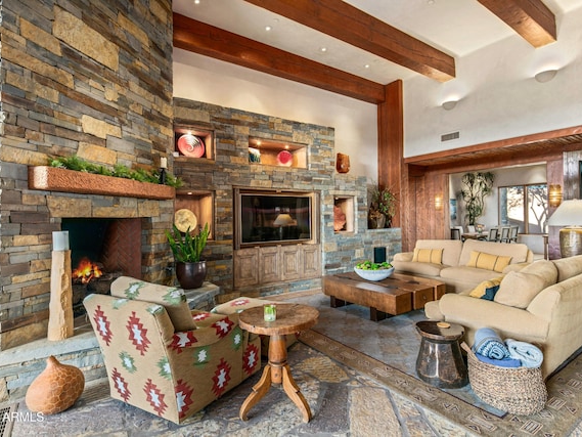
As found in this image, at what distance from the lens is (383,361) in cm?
298

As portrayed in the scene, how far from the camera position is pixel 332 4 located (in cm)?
484

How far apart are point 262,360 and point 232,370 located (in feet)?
1.91

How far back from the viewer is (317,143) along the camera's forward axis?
630 cm

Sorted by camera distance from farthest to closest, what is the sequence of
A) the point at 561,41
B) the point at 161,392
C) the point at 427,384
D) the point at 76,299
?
the point at 561,41, the point at 76,299, the point at 427,384, the point at 161,392

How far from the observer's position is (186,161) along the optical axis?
196 inches

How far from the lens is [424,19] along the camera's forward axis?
17.8 ft

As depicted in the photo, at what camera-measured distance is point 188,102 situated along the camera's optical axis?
16.3 ft

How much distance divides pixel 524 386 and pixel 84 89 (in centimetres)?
416

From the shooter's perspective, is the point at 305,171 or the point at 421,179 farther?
the point at 421,179

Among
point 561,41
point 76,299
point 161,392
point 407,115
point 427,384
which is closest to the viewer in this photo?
point 161,392

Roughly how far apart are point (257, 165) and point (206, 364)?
379 centimetres

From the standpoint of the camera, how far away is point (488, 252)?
5.21m

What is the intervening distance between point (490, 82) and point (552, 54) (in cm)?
101

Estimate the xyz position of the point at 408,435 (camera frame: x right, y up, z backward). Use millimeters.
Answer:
(717, -1320, -2000)

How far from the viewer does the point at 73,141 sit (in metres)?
2.92

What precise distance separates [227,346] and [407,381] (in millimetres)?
1454

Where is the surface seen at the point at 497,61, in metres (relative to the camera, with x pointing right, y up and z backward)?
(3.88, 2.94, -6.13)

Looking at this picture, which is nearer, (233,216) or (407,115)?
(233,216)

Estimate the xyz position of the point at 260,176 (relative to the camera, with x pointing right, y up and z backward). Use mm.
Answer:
(-517, 711, -5609)

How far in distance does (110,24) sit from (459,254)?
5.71 metres

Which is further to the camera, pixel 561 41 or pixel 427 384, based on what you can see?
pixel 561 41

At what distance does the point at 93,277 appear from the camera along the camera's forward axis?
11.5 feet
